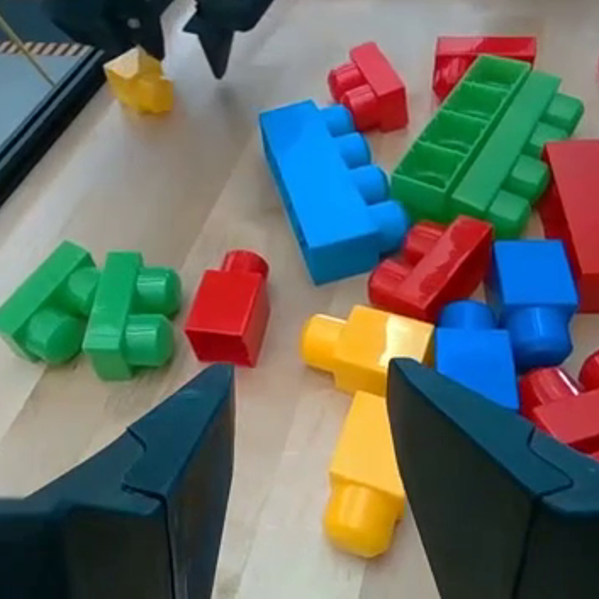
Prompt: Going left to right through the image, is the yellow block at (350, 347) the first of the yellow block at (350, 347) and the green block at (128, 336) you would count?
Response: No.

Prompt: Shove the yellow block at (350, 347) away from the green block at (128, 336): does it go right or left in this picture?
Response: Right.

